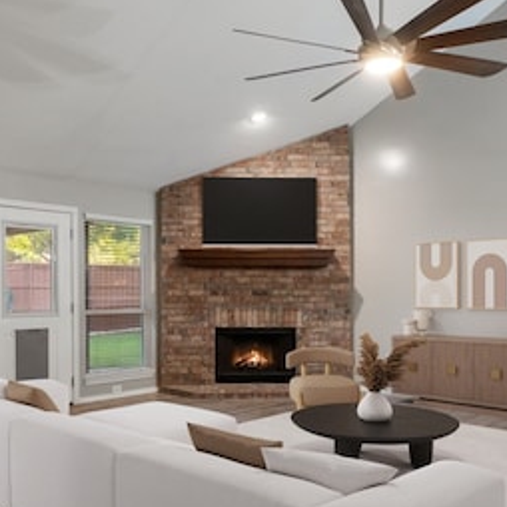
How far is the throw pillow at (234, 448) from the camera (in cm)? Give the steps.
Opposite edges: (186, 425), (283, 446)
Actual size ≈ 37.2 cm
Size in the image = √((283 - 186)² + (446 - 425)²) = 99 px
Focal length ≈ 600 px
Distance = focal length · actual size / size in the image = 600 · 37.2 / 99 = 225.5 cm
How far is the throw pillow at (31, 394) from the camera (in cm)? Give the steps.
Opposite edges: (3, 389), (58, 406)
Actual size ≈ 32.9 cm
Size in the image = √((58 - 3)² + (406 - 389)²) = 58 px
Distance = focal length · actual size / size in the image = 600 · 32.9 / 58 = 340.3 cm
